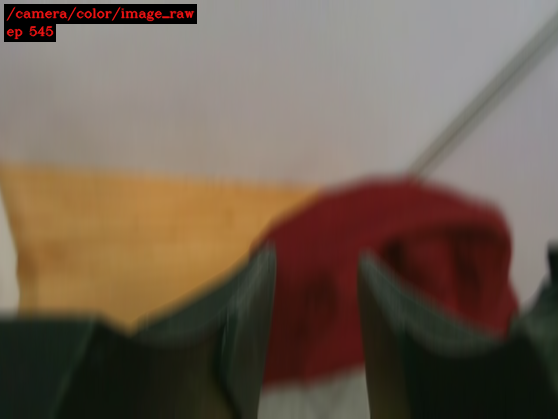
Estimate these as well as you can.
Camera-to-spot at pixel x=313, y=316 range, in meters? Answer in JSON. {"estimate_m": 0.198}
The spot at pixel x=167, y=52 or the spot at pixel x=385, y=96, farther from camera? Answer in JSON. {"estimate": "spot at pixel x=385, y=96"}
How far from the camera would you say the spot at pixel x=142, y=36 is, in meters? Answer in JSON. {"estimate_m": 0.453}
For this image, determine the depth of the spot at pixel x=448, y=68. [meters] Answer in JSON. {"estimate_m": 0.656}
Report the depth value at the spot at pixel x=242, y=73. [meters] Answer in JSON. {"estimate_m": 0.535}
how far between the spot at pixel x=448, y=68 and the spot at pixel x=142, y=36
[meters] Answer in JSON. {"estimate_m": 0.510}
